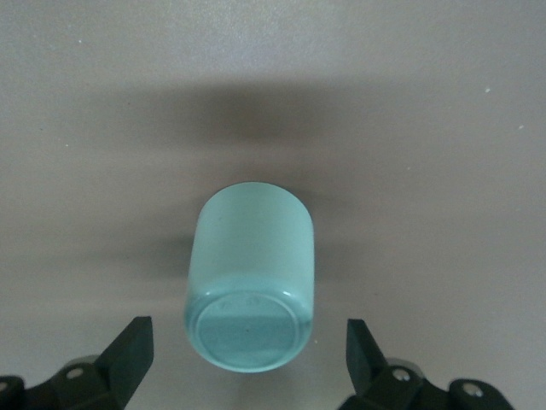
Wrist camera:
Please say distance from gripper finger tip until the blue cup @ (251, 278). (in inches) About 2 in straight-line.
